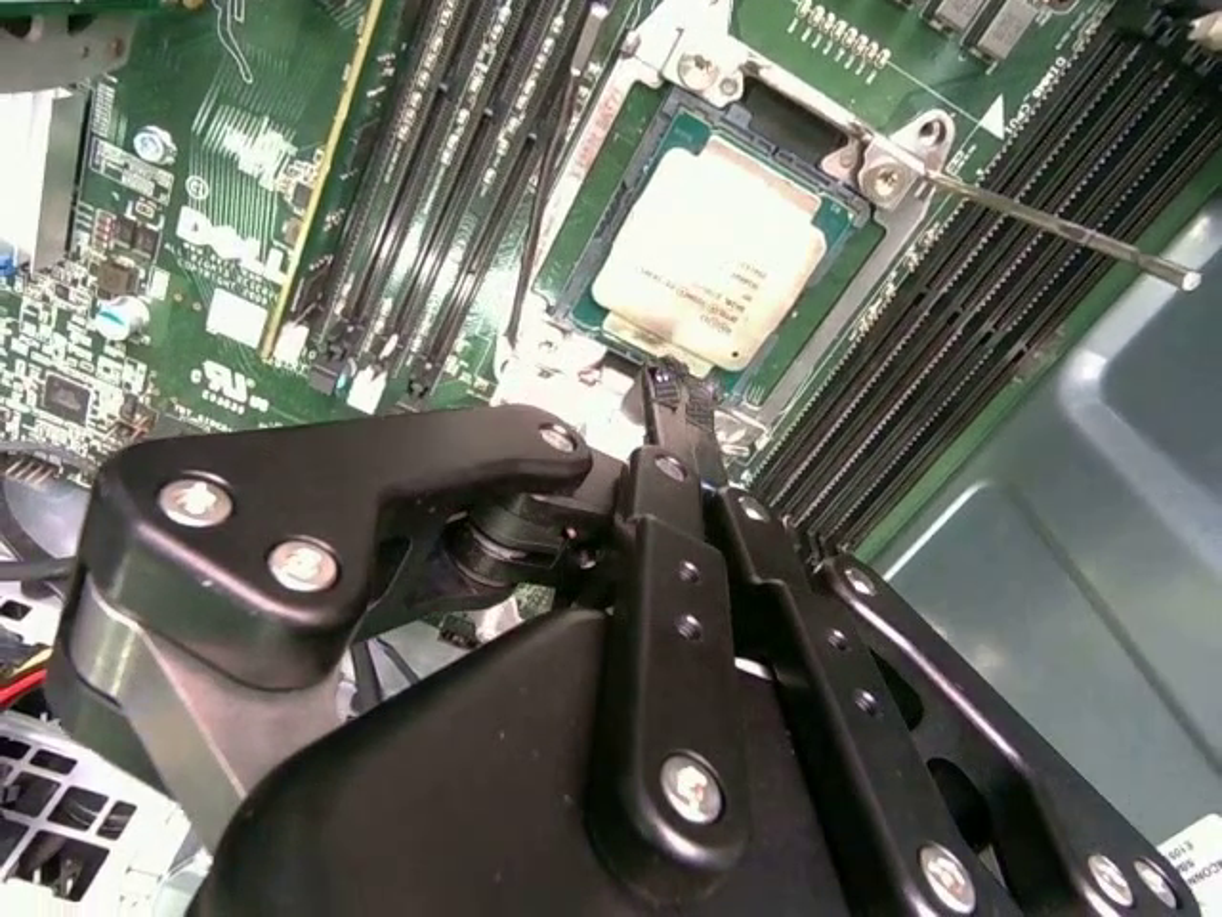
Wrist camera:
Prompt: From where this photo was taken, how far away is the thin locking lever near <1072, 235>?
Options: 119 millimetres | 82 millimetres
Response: 119 millimetres

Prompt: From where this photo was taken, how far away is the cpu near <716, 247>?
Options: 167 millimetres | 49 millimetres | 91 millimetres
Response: 167 millimetres

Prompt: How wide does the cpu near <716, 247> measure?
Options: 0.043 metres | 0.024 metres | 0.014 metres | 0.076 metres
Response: 0.043 metres

